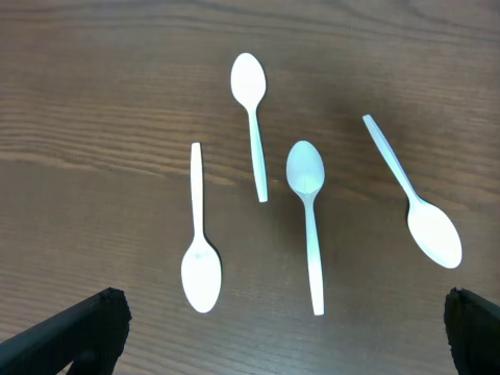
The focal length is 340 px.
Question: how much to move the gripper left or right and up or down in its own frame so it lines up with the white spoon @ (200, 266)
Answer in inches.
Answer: 3.0 to the left and 5.2 down

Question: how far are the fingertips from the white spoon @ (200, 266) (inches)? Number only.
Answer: 9.4

